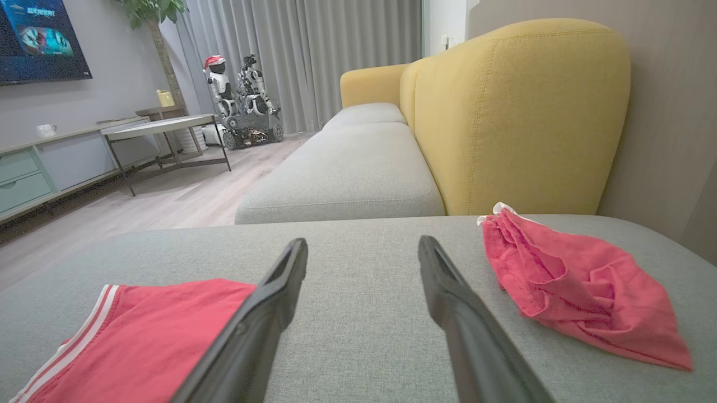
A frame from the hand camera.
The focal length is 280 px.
> Please determine how far apart the surface at (441, 122) and the surface at (381, 329) are. In inches, please.
26
> depth check: the surface at (381, 329) vs the surface at (661, 127), which is farther
surface at (661, 127)
> What's the distance from my viewpoint to the surface at (630, 95) (inches)?
20
> Depth difference? the surface at (441, 122) vs. the surface at (575, 385). In inches, please.
22
